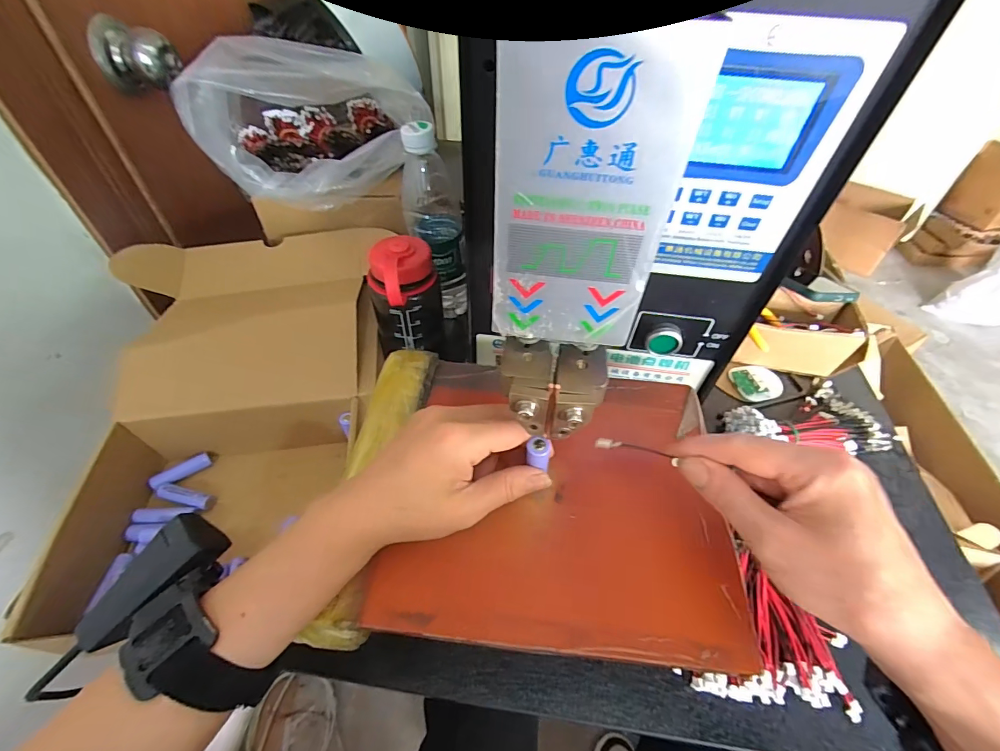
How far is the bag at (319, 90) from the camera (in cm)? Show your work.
Endpoints: (177, 76), (430, 122)
Actual size ≈ 28.1 cm
Apparent size = sqrt((430 - 177)^2 + (122 - 76)^2) = 257 px
Focal length ≈ 430 px
Depth = focal length * actual size / apparent size = 430 * 28.1 / 257 = 47.0 cm
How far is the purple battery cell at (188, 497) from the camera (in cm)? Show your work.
Endpoints: (156, 489), (213, 505)
Actual size ≈ 5.3 cm
Apparent size = sqrt((213 - 156)^2 + (505 - 489)^2) = 59 px
Depth = focal length * actual size / apparent size = 430 * 5.3 / 59 = 38.6 cm
